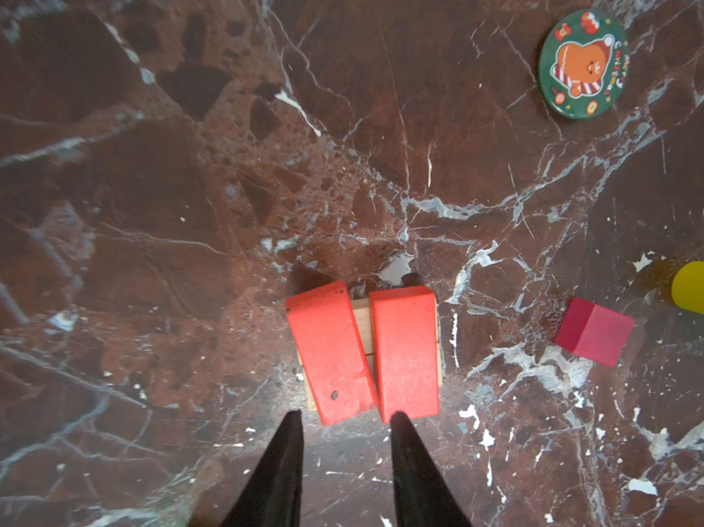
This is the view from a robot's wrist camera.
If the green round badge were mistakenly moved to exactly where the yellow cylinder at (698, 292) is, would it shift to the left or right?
right
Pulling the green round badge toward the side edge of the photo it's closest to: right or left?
right
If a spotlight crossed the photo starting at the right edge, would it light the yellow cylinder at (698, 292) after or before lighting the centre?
before
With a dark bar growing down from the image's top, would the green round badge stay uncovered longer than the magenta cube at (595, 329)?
no
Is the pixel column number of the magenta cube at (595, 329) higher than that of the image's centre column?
yes
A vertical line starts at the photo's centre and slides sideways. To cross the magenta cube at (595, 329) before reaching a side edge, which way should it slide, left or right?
right
